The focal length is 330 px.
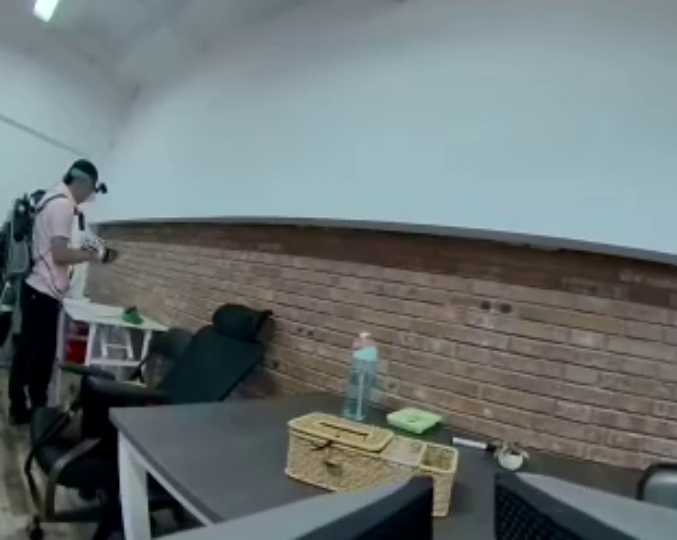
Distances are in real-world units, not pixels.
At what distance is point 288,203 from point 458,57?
0.969 meters

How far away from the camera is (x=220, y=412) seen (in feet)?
2.902

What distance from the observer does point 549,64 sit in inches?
38.59

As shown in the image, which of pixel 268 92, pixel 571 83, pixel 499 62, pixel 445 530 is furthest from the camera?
pixel 268 92

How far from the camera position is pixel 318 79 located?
68.63 inches

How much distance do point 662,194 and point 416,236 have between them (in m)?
0.891

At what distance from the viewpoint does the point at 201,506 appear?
0.459 metres

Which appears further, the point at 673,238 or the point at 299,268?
the point at 299,268

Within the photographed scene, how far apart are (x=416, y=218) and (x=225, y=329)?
1.038 metres

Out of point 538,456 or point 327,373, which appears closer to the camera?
point 538,456

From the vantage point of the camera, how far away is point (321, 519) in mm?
76

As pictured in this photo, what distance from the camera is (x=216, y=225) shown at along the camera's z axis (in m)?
2.187

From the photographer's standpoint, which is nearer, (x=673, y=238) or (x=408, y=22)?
(x=673, y=238)

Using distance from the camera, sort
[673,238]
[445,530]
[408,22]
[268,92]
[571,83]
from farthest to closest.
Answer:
[268,92] → [408,22] → [571,83] → [673,238] → [445,530]

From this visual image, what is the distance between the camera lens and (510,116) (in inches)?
40.21

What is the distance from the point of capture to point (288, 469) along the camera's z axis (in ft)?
1.911

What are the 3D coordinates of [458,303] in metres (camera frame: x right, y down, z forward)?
(0.413, 0.116, 1.105)

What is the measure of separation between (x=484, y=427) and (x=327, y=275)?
91.6 centimetres

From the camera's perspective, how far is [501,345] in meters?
0.969

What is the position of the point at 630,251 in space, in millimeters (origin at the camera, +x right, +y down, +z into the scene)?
(816, -84, 695)

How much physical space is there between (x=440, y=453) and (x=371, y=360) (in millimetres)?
470

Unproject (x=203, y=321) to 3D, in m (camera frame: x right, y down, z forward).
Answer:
(-0.807, 0.282, 2.035)

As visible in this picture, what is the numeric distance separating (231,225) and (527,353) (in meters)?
1.779
